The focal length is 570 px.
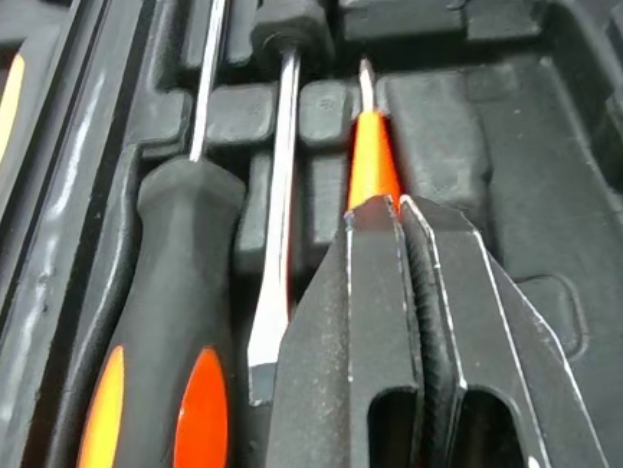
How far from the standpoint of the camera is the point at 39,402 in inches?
4.19

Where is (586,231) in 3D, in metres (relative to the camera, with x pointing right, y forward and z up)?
(0.065, 0.127, 0.001)

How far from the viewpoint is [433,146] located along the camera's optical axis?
12.8 centimetres

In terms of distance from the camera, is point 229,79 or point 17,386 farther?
point 229,79

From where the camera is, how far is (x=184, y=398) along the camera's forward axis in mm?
100

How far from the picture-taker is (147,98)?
0.492 ft

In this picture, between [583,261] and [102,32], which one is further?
[102,32]

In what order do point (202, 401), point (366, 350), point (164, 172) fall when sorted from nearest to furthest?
point (366, 350), point (202, 401), point (164, 172)

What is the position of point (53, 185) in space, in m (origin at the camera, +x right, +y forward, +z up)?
(-0.059, 0.134, 0.011)

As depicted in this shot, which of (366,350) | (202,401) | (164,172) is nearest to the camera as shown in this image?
(366,350)

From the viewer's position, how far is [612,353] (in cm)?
11.1

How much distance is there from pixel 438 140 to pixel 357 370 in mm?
83

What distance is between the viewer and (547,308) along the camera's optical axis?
11.9 centimetres

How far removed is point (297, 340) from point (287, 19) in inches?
4.31

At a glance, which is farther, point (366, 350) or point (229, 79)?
point (229, 79)

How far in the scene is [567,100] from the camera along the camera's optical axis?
0.479 ft

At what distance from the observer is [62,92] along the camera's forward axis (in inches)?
5.88

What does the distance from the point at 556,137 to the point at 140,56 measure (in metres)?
0.12

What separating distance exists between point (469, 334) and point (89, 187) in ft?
0.33

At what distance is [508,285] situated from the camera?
0.07 metres

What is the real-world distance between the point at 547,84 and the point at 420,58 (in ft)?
0.12

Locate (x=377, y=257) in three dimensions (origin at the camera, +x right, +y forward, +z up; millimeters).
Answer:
(8, 71, -3)
